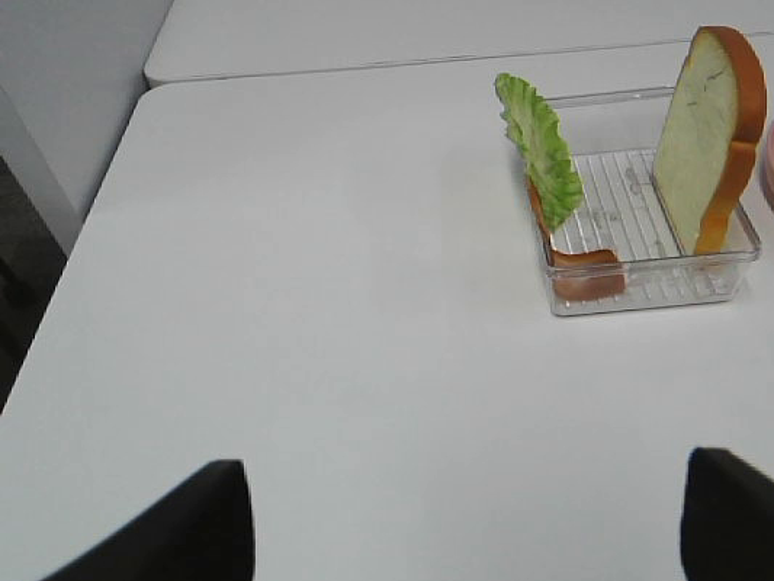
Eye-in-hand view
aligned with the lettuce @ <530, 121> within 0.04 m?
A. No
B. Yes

A.

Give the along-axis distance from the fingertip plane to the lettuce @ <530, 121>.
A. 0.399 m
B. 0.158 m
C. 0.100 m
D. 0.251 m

A.

